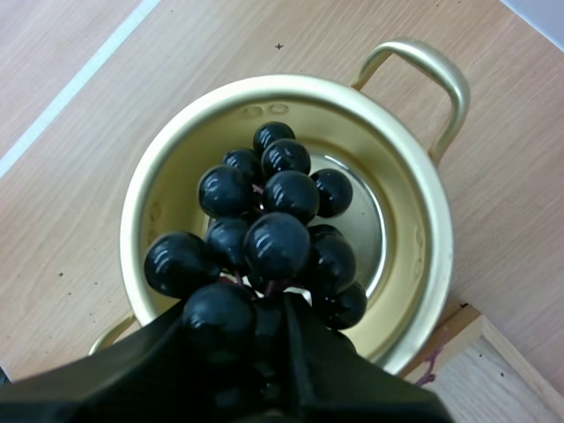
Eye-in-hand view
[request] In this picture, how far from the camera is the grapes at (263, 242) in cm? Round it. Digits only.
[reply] 10
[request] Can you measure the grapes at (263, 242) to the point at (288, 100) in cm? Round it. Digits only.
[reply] 10
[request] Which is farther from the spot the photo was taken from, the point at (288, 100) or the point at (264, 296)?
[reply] point at (288, 100)
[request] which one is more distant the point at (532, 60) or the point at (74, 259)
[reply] point at (74, 259)
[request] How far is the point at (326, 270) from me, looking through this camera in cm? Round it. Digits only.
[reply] 11
